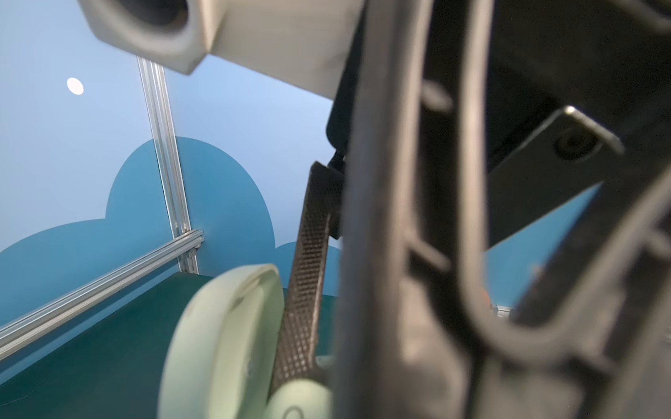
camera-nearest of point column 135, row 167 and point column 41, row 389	point column 41, row 389
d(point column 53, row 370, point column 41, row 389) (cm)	3.4
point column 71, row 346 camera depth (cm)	44.8
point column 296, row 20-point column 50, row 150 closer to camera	point column 296, row 20
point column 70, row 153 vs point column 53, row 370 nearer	point column 53, row 370
